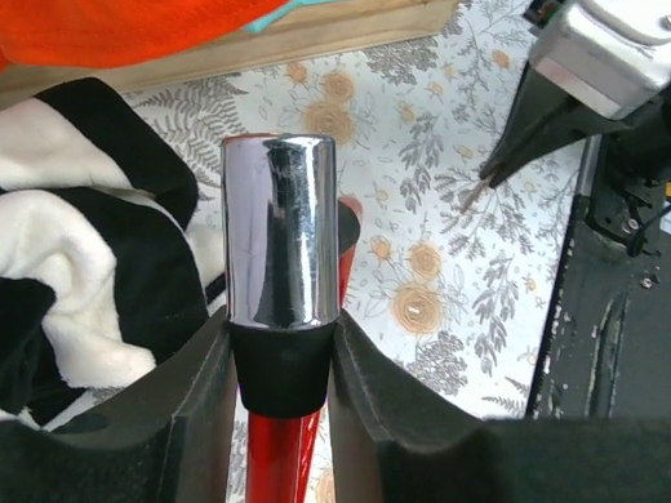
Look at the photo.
Is the camera closer to the surface at [427, 154] than to the surface at [232, 347]?
A. No
B. Yes
Answer: A
the depth at the surface at [514, 196]?
A. 20 in
B. 36 in
Answer: A
Which has the lower depth value, the surface at [283, 99] or the surface at [643, 57]?
A. the surface at [643, 57]
B. the surface at [283, 99]
Answer: A
Can you tell how far the surface at [158, 377] is from the camera?
A. 7 in
B. 4 in
Answer: B
What's the camera's distance to the surface at [662, 164]?
A. 6 in
B. 21 in
C. 14 in
D. 9 in
Answer: B
Give me the direct distance from the surface at [662, 164] to the surface at [427, 154].
A. 22 in
B. 14 in
C. 9 in
Answer: C
